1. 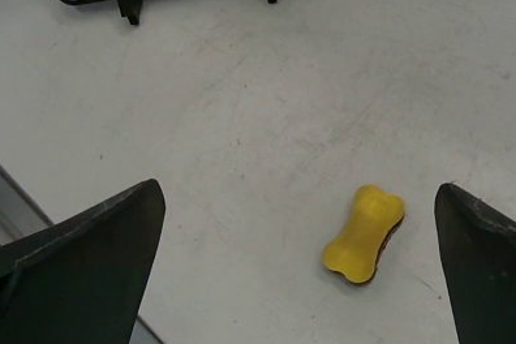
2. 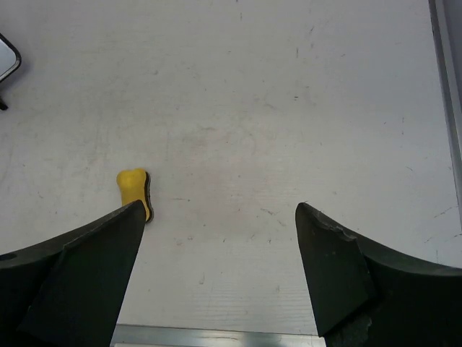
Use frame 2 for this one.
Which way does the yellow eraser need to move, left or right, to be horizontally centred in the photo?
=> Right
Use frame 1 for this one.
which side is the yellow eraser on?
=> Right
